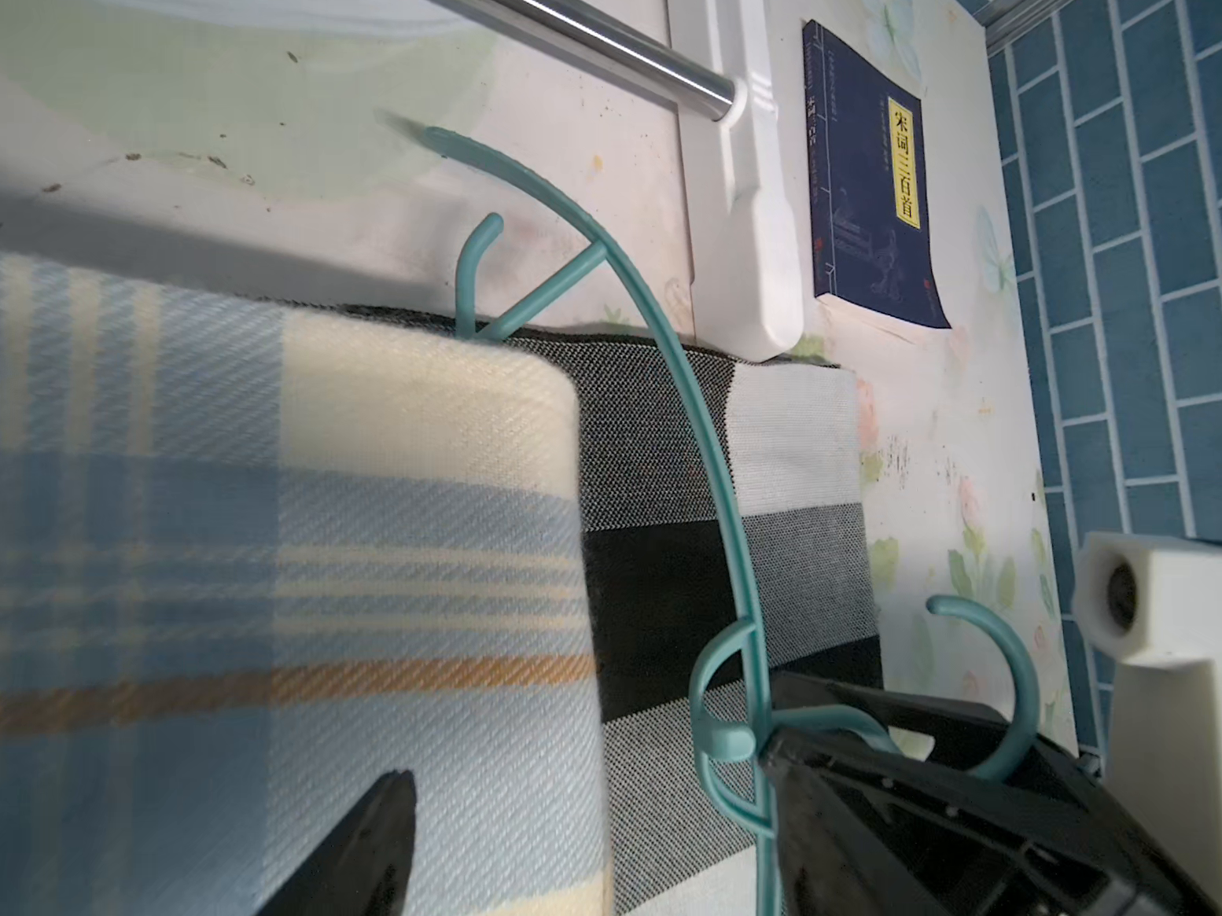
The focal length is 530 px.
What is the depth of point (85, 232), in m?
0.147
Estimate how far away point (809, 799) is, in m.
0.080
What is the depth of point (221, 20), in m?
0.170
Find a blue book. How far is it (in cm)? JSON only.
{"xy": [865, 134], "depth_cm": 38.0}
